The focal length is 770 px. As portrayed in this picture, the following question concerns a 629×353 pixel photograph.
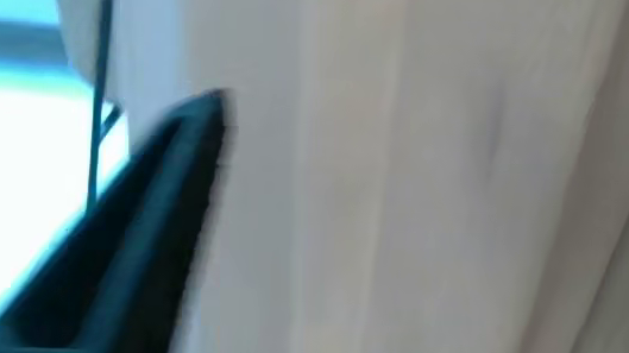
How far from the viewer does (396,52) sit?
306mm

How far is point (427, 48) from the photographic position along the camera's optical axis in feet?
0.99

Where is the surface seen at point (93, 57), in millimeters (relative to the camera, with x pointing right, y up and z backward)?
(-408, 224, -1501)

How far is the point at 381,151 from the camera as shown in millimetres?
332

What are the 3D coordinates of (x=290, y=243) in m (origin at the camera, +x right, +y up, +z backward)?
(-0.010, -0.032, -0.375)

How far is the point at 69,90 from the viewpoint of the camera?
2353mm

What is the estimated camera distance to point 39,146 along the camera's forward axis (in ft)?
6.99

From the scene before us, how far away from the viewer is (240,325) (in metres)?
0.42

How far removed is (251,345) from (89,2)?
1.12 metres

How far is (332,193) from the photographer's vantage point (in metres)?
0.35

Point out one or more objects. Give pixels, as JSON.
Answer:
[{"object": "curtain folds", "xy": [422, 133]}]

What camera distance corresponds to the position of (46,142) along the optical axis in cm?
215.4
